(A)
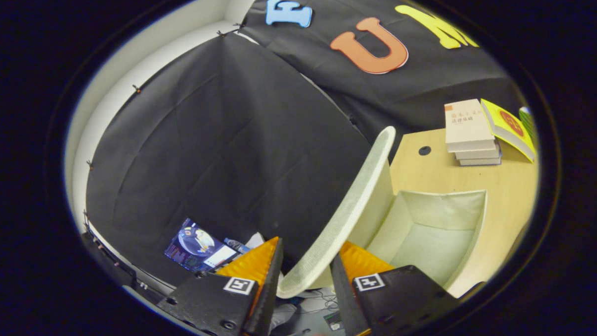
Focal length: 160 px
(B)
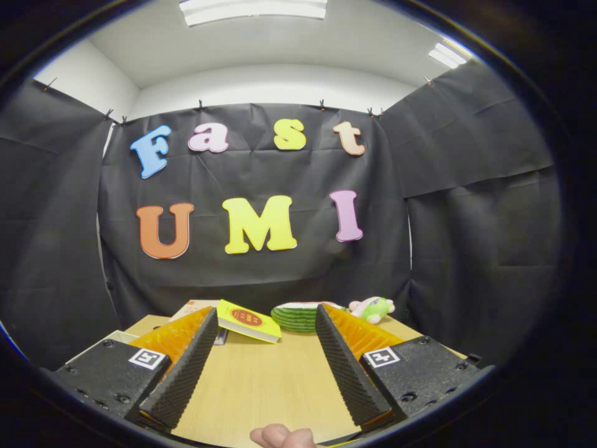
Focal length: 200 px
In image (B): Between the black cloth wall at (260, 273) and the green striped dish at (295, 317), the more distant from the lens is the black cloth wall.
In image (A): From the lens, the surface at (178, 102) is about 69.0 centimetres away.
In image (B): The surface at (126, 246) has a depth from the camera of 79.3 centimetres.
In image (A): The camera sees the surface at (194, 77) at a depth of 69.9 centimetres.
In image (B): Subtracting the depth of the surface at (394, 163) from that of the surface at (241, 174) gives -17.8 centimetres.
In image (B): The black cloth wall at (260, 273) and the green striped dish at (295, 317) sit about 31.3 centimetres from each other.
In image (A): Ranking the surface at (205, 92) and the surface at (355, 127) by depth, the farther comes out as the surface at (355, 127).
